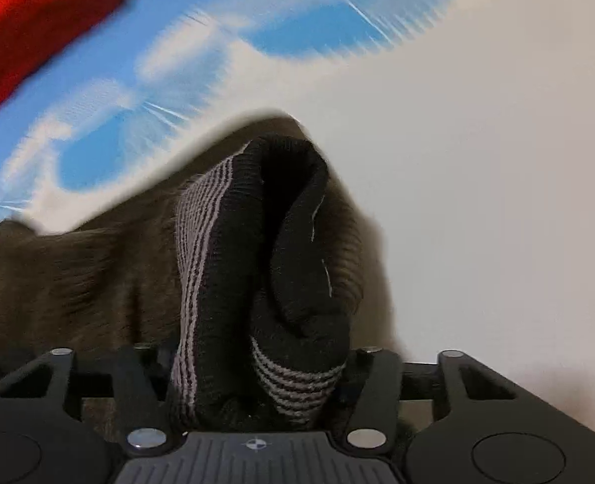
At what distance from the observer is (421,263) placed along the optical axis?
8.47 inches

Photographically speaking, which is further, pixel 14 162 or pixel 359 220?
pixel 14 162

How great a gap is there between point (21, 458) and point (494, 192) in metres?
0.261

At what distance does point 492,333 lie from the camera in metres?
0.182

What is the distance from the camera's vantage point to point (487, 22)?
302 millimetres

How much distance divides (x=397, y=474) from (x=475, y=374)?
0.043 m

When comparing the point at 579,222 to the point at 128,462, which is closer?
the point at 128,462

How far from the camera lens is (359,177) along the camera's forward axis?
26.0 cm

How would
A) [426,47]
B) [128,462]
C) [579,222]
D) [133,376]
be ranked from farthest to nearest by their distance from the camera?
[426,47] > [579,222] > [133,376] > [128,462]

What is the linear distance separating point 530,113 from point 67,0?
85.9 centimetres

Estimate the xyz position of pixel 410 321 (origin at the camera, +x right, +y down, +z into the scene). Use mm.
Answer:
(65, 44, 201)

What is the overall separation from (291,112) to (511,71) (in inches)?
8.06

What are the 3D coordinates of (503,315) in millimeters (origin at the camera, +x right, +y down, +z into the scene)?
(117, 41, 185)

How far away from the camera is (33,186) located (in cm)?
41.6

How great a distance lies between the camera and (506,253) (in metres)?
0.200

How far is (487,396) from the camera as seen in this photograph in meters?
0.075

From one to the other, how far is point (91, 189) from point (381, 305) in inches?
12.79

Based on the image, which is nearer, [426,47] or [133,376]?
[133,376]

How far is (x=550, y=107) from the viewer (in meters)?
0.236

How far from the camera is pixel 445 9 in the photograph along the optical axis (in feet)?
1.079

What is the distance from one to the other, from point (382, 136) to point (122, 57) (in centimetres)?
48.4

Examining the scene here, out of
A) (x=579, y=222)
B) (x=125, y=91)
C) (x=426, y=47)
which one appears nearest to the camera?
(x=579, y=222)

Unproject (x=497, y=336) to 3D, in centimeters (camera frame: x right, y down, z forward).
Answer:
(11.2, 5.1, 18.1)
